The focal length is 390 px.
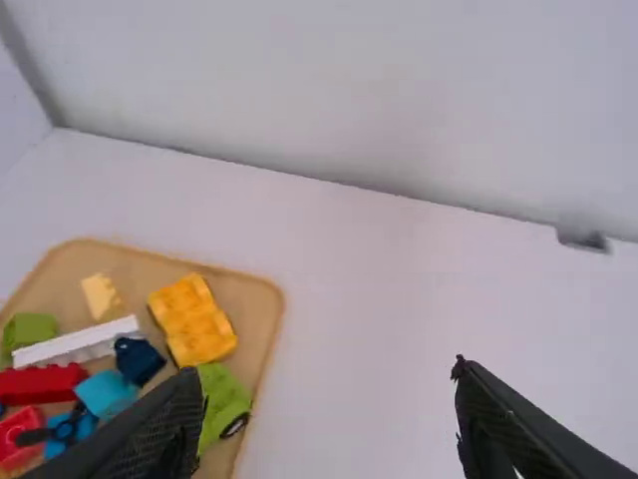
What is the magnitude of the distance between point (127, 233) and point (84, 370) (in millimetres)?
174

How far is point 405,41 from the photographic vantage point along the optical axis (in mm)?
401

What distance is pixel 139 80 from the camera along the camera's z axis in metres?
0.50

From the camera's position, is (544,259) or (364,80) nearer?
(364,80)

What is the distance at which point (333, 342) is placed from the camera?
394 mm

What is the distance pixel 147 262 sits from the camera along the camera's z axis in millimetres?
430

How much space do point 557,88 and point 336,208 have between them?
27.8cm

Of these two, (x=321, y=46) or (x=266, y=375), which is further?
(x=321, y=46)

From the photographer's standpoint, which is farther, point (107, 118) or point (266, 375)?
point (107, 118)

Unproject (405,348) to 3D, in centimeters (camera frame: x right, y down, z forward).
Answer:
(7.9, 10.7, 39.6)

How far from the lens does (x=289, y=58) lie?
44.1cm

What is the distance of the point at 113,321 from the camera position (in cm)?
37.2

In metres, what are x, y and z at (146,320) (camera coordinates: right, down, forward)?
(-0.183, 0.078, 0.389)

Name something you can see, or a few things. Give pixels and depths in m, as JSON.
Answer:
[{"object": "pale yellow block", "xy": [101, 295], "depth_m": 0.371}, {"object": "white bar", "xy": [81, 344], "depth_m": 0.329}]

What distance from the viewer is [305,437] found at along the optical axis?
0.34 meters

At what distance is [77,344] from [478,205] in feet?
1.64

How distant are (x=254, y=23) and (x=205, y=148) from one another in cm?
20.8

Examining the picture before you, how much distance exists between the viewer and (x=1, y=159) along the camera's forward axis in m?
0.48
